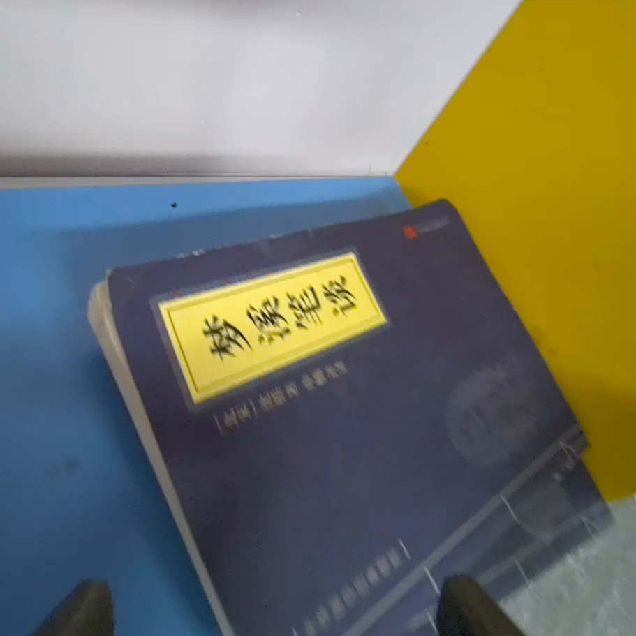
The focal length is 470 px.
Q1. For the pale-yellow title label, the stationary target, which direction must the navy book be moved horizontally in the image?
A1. Left.

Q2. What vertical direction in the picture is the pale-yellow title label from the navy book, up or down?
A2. Up.

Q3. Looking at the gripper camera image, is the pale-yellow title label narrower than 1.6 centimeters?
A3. No.

